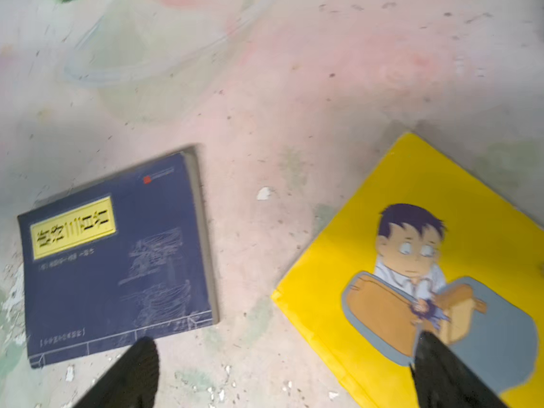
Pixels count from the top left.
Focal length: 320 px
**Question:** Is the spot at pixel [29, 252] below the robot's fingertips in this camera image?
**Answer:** No

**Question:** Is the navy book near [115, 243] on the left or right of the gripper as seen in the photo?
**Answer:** Left

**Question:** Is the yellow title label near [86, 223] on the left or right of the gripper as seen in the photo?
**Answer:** Left

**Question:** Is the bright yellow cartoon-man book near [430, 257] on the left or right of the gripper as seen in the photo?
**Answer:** Right

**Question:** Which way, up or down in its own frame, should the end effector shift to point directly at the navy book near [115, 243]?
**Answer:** Down

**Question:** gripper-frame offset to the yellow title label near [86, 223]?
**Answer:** Left 17.1 centimetres, down 8.8 centimetres and forward 17.7 centimetres

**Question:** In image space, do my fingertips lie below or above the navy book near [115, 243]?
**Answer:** Below

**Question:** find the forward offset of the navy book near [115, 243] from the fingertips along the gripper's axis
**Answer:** 16.1 centimetres

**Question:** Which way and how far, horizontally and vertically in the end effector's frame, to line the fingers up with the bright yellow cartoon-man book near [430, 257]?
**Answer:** Right 9.3 centimetres and down 4.8 centimetres

